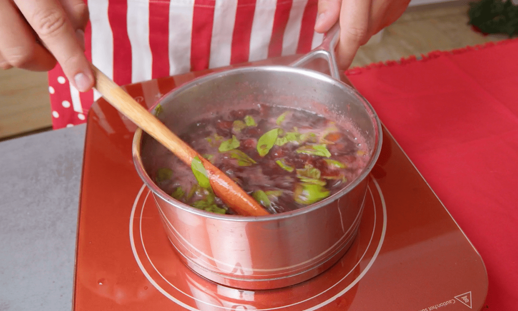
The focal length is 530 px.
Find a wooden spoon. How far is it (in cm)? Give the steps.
Position in the image: (177, 145)
Edges: (91, 65), (261, 215)
Span in the image = sqrt((261 - 91)^2 + (215 - 65)^2) = 227 px
Physical span ≈ 16.7 cm
Depth = focal length * physical span / span in the image = 530 * 16.7 / 227 = 39.0 cm
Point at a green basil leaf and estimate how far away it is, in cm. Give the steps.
Position in the image: (310, 193)
Edges: (293, 194), (329, 192)
Span in the image = sqrt((329 - 293)^2 + (194 - 192)^2) = 36 px
Physical span ≈ 2.6 cm
Depth = focal length * physical span / span in the image = 530 * 2.6 / 36 = 38.3 cm
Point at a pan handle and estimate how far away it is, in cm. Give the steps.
Position in the image: (324, 52)
Edges: (299, 66), (339, 24)
Span in the image = sqrt((339 - 299)^2 + (66 - 24)^2) = 58 px
Physical span ≈ 5.2 cm
Depth = focal length * physical span / span in the image = 530 * 5.2 / 58 = 47.5 cm
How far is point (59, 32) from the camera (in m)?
0.37
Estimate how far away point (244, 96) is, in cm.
49.0
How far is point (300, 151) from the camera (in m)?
0.44
